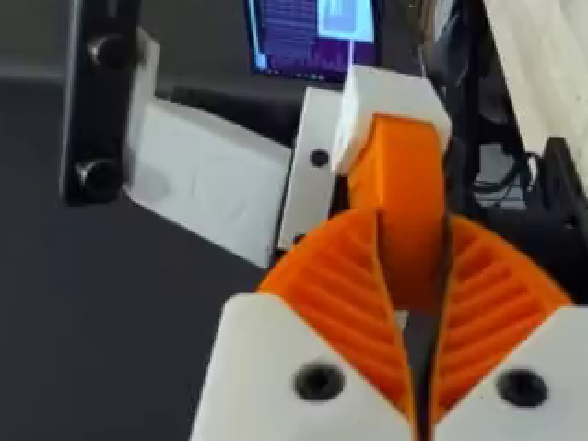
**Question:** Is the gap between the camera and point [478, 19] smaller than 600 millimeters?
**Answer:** nope

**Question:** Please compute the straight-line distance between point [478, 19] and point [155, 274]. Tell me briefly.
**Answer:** Roughly 2435 millimeters in a straight line.

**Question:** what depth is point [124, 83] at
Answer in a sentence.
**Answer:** I'd estimate 340 millimeters.

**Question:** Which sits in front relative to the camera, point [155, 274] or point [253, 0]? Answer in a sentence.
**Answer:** That would be point [253, 0].

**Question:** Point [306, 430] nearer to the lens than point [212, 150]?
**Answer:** yep

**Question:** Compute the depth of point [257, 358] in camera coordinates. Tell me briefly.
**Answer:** Approximately 120 millimeters.

